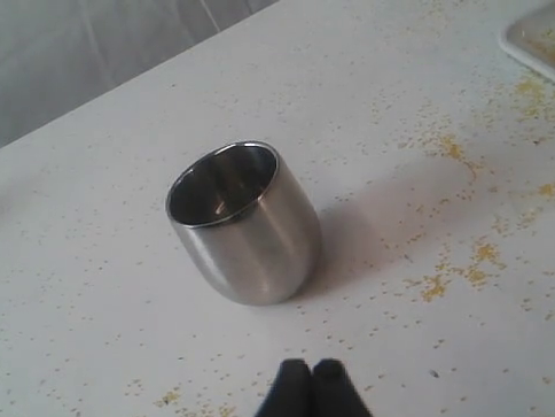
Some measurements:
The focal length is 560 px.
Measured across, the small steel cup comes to 2.8 in.
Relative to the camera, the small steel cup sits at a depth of 11.0 in.
